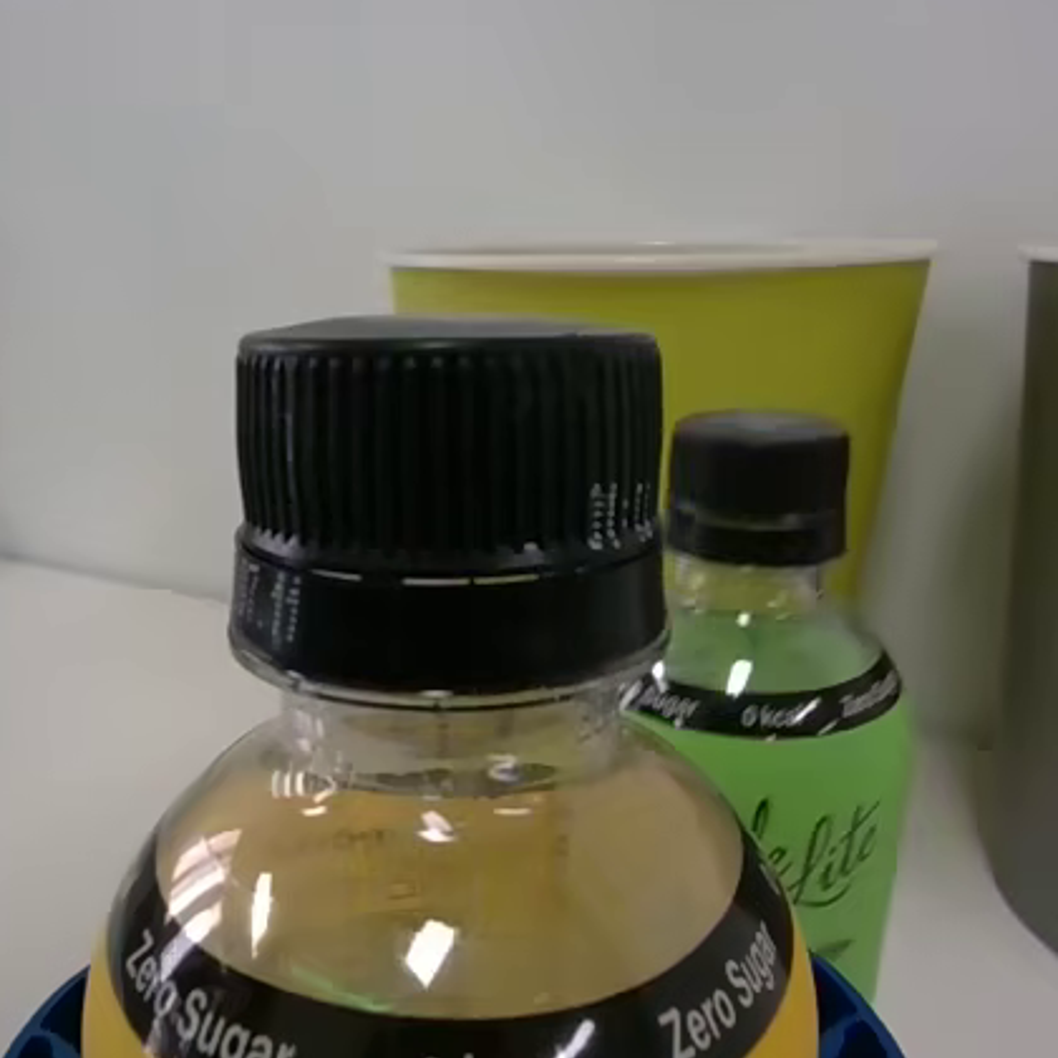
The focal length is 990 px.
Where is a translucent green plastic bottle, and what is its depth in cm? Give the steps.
Location: (804, 721)
Edge pixels: (649, 680), (906, 716)
Size in pixels = √((906 − 649)² + (716 − 680)²) = 260 px
Real size ≈ 4.6 cm
Distance from the camera = focal length × real size / size in pixels = 990 × 4.6 / 260 = 17.5 cm
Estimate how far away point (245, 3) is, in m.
0.497
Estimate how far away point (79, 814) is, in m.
0.443
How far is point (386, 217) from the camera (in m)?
0.508
